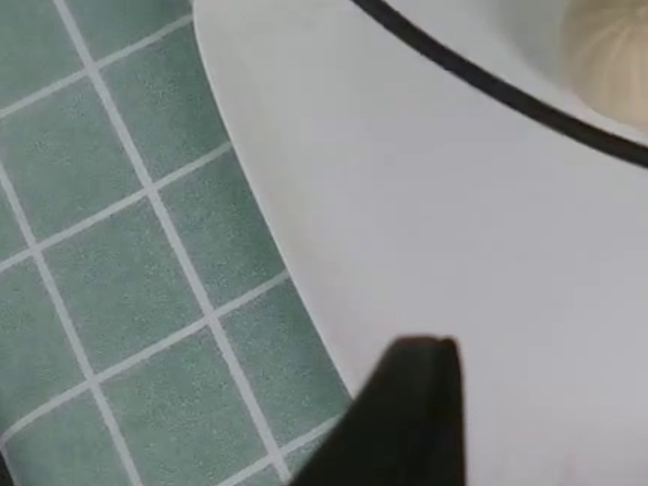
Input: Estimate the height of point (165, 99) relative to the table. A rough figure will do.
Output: 0 mm
